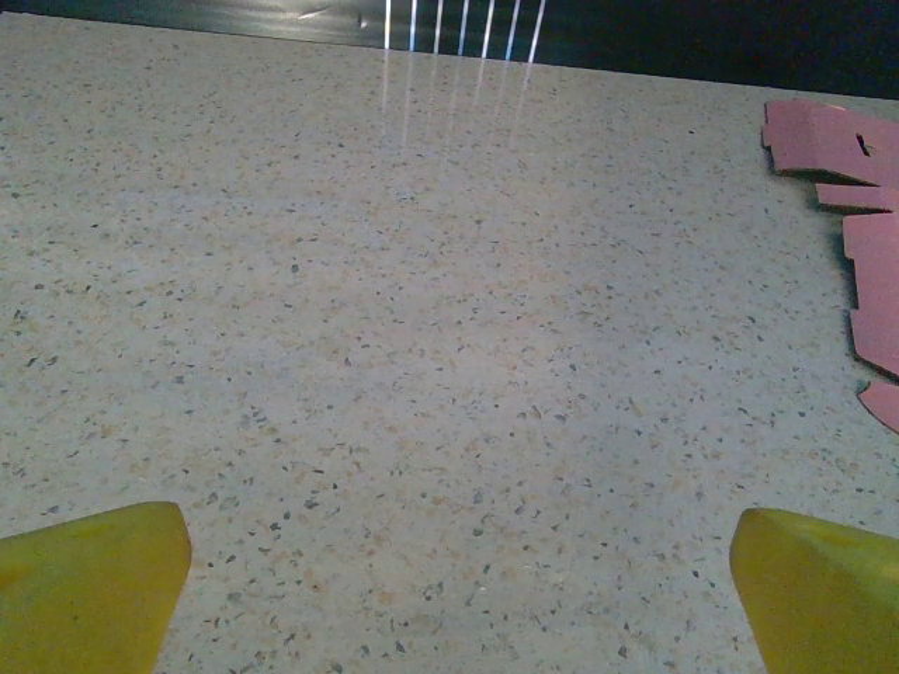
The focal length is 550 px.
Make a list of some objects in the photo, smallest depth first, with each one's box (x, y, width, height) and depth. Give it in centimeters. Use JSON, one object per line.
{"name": "pink foam piece", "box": [858, 382, 41, 50], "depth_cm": 22.8}
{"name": "pink foam piece", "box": [843, 213, 56, 162], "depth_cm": 29.0}
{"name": "pink foam piece", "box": [816, 184, 83, 28], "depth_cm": 31.5}
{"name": "pink foam piece", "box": [763, 100, 136, 88], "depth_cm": 37.2}

